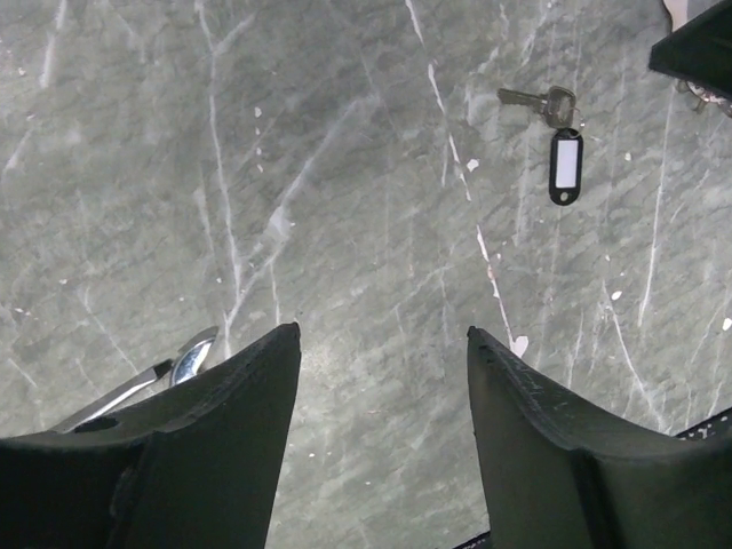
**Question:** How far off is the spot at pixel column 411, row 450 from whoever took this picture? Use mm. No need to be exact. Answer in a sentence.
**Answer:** The spot at pixel column 411, row 450 has a depth from the camera of 329 mm.

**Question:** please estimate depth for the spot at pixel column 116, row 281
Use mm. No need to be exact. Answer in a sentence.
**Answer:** The spot at pixel column 116, row 281 is at a depth of 277 mm.

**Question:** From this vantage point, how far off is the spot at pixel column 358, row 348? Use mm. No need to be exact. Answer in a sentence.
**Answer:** The spot at pixel column 358, row 348 is at a depth of 309 mm.

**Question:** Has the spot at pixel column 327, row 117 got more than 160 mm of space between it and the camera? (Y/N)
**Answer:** Y

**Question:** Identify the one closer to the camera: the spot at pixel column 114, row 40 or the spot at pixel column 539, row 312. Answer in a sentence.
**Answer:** Of the spot at pixel column 114, row 40 and the spot at pixel column 539, row 312, the camera is closer to the spot at pixel column 114, row 40.

